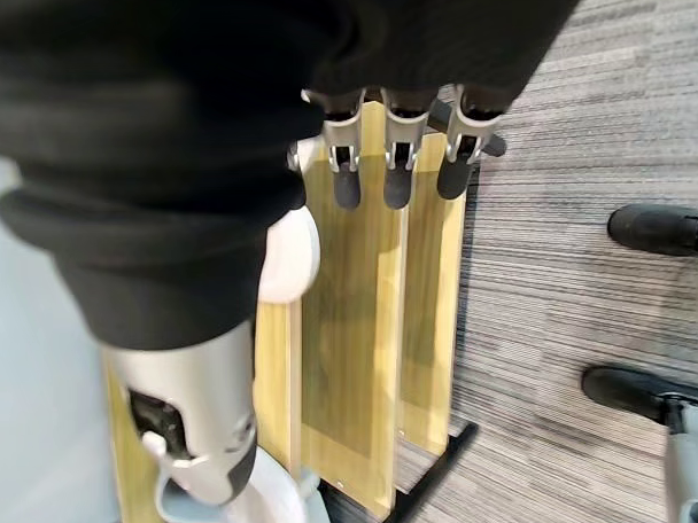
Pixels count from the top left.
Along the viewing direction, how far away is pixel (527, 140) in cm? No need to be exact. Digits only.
61
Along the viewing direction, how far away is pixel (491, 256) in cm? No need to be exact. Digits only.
65
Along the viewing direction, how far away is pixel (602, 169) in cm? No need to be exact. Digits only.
56
